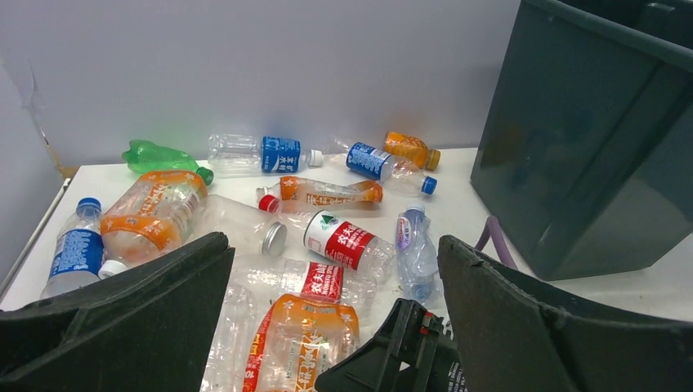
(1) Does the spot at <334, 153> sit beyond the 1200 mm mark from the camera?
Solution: no
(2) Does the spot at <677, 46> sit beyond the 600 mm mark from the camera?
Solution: no
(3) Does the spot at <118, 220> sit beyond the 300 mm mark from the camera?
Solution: yes
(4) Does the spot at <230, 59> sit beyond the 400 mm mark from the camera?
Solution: yes
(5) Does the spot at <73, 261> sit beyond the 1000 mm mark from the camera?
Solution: no
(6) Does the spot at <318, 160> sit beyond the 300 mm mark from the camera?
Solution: yes
